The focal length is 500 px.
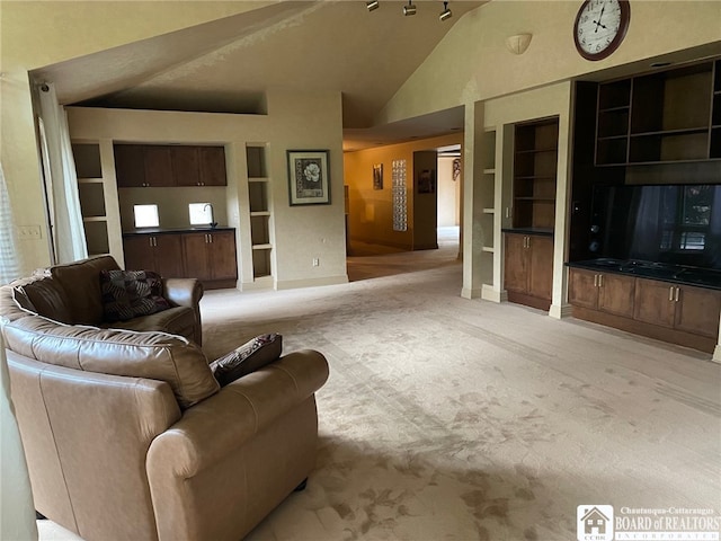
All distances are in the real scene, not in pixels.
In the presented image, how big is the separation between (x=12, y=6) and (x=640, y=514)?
4.97 m

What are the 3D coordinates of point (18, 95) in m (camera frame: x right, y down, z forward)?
(-2.65, -1.36, 3.85)

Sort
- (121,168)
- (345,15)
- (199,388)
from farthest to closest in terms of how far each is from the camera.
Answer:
(121,168) → (345,15) → (199,388)

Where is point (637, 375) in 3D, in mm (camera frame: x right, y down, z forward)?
(2057, 783, 3693)

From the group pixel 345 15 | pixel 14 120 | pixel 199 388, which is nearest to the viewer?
pixel 199 388

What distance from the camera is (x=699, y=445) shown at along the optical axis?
275 cm

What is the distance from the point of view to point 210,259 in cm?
712

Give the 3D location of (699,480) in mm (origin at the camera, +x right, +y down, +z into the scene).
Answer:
(1660, 1031, 2436)

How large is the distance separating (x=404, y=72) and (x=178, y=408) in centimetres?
623

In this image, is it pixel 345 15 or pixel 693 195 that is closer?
pixel 693 195

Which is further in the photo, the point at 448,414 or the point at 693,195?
the point at 693,195

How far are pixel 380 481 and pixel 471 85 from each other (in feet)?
16.1

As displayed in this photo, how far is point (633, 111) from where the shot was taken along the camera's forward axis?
478 cm

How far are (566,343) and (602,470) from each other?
2091 millimetres

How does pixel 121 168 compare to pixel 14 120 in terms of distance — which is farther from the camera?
pixel 121 168

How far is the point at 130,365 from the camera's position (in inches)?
69.9

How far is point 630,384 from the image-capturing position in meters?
3.54

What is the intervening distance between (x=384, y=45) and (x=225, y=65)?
1985 mm

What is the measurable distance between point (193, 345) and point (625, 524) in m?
1.99

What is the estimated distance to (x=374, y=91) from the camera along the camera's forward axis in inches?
291

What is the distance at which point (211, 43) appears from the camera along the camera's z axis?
5.28 metres

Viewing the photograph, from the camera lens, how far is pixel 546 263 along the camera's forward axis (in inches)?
219

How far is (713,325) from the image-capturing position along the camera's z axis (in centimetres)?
404
